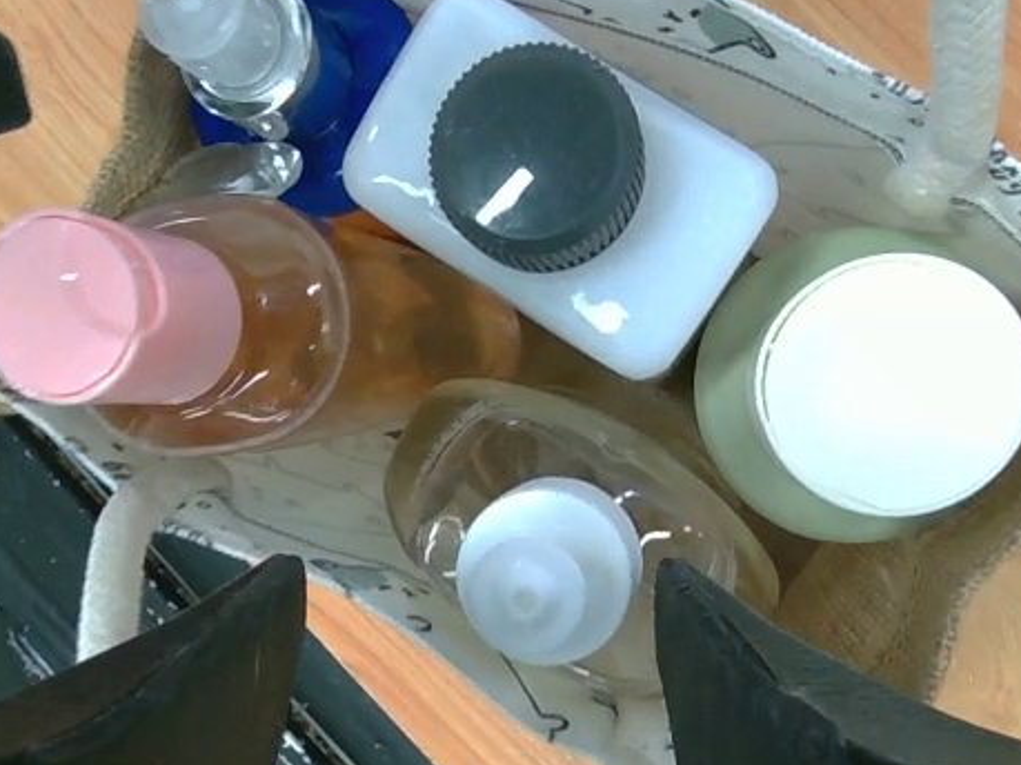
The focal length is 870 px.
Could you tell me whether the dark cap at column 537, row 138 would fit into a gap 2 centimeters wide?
no
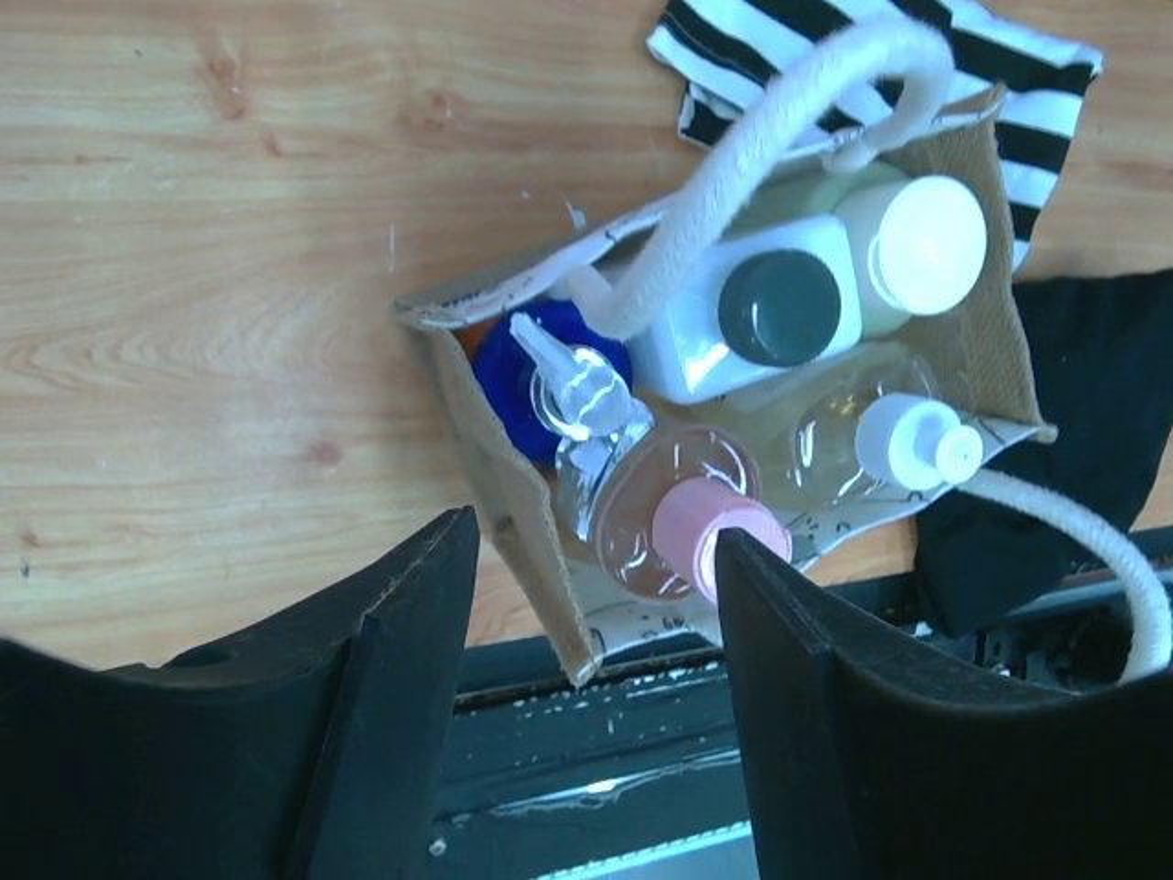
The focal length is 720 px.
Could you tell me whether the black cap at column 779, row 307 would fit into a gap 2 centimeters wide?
no
